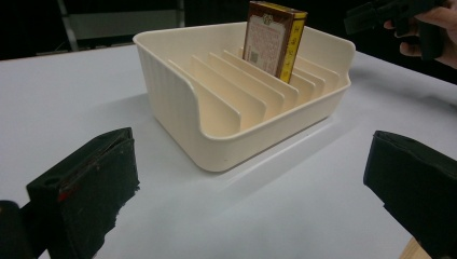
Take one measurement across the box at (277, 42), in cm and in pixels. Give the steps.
True size ~ 6.5 cm
Edges: (245, 34), (298, 47)
Apparent size = sqrt((298 - 245)**2 + (47 - 34)**2) = 55 px
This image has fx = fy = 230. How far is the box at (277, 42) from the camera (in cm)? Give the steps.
Distance from the camera = focal length * true size / apparent size = 230 * 6.5 / 55 = 27.2 cm
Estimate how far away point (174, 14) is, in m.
1.783
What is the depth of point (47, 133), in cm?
24.2
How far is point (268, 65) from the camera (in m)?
0.268
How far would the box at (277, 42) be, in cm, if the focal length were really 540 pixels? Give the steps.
Distance from the camera = focal length * true size / apparent size = 540 * 6.5 / 55 = 63.8 cm
